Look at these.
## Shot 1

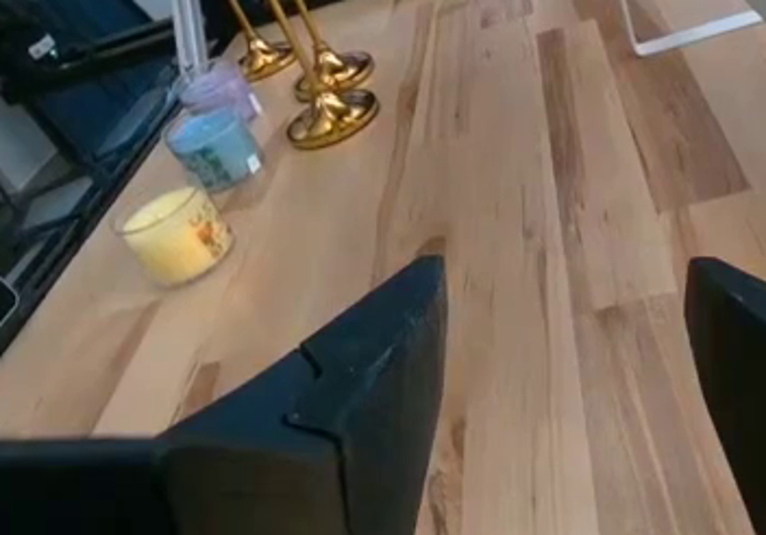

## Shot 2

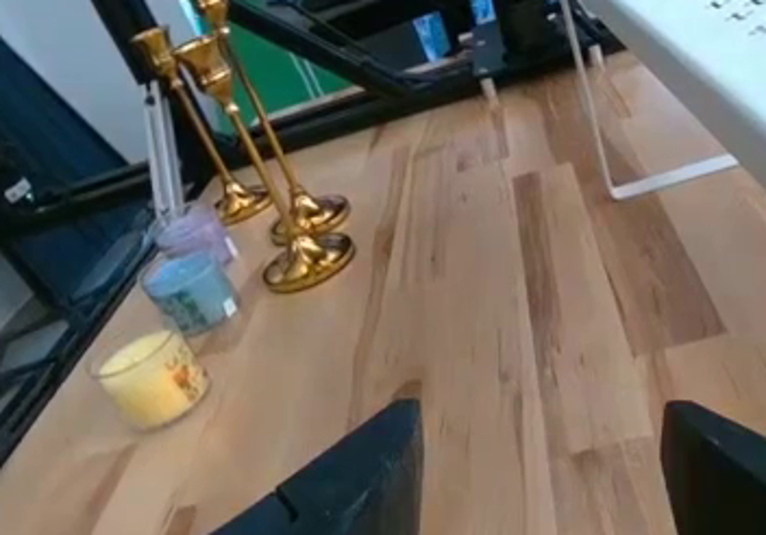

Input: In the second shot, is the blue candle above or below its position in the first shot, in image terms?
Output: below
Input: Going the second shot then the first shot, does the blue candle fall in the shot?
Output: no
